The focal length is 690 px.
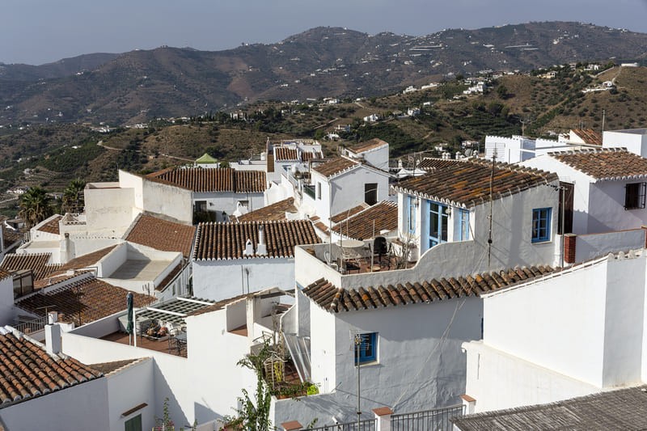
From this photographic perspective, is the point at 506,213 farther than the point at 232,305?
No

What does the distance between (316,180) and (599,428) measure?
20198 millimetres

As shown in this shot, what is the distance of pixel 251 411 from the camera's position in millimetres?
11703

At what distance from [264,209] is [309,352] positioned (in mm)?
19230

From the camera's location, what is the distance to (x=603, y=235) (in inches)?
614

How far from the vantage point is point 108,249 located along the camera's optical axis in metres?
31.8

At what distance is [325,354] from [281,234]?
1103 cm

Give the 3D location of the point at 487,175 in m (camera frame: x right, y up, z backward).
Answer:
(3.74, 0.92, -15.88)

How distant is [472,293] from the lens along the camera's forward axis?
1434 cm

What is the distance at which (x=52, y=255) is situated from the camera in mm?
37344

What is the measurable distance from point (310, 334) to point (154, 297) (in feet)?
40.5

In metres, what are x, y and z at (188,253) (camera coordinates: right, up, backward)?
(-6.20, -1.75, -31.97)

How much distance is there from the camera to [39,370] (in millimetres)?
14398

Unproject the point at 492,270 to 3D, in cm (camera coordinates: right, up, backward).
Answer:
(359, -117, -1478)

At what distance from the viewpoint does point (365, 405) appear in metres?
13.7

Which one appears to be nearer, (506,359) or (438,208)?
(506,359)

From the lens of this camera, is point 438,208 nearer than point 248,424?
No

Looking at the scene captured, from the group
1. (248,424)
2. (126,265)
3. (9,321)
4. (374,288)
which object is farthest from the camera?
(126,265)

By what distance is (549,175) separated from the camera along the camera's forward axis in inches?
591

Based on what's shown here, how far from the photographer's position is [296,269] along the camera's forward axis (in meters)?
16.2

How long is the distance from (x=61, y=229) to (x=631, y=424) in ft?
116

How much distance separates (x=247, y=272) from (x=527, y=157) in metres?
10.5

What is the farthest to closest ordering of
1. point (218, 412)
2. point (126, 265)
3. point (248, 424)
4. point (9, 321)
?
point (126, 265) → point (9, 321) → point (218, 412) → point (248, 424)
